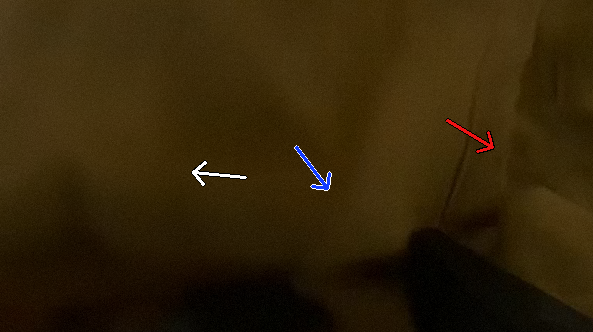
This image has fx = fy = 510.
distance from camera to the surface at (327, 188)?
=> About 0.085 meters
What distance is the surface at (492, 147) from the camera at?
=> About 0.096 meters
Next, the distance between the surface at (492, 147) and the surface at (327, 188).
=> About 0.035 meters
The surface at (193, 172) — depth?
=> About 0.082 meters
